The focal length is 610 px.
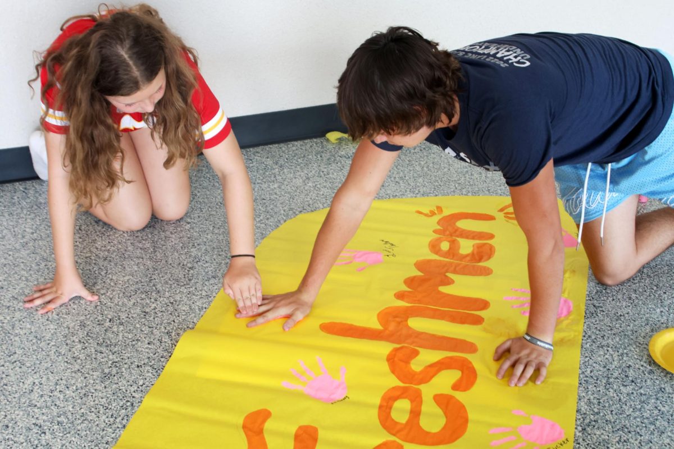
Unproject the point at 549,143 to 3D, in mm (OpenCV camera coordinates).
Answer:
(304, -116, 869)

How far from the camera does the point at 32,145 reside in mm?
1778

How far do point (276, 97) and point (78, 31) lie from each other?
93 centimetres

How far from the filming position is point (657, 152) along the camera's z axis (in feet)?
3.73

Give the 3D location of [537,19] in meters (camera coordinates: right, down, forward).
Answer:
(0.66, -0.68, 2.00)

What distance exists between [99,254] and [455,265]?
0.86 m

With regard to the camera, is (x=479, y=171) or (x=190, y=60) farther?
(x=479, y=171)

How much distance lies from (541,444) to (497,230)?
25.2 inches

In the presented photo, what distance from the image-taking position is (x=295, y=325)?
1206 millimetres

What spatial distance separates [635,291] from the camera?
1.31 meters

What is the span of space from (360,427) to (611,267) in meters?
0.66

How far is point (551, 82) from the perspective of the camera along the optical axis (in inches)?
36.0

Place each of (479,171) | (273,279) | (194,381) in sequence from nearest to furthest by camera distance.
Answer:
(194,381) < (273,279) < (479,171)

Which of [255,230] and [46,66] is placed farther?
[255,230]

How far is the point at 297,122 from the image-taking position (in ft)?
6.77

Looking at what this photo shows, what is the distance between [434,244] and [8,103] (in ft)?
4.28

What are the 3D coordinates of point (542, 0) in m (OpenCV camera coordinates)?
(0.67, -0.73, 1.97)

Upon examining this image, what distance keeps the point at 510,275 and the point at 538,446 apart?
0.45m

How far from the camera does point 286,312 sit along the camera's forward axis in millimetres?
1213

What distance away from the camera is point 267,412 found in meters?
1.02

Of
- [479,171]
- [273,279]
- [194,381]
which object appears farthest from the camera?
[479,171]

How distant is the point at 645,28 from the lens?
2.04 meters

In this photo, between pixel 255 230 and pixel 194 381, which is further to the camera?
pixel 255 230
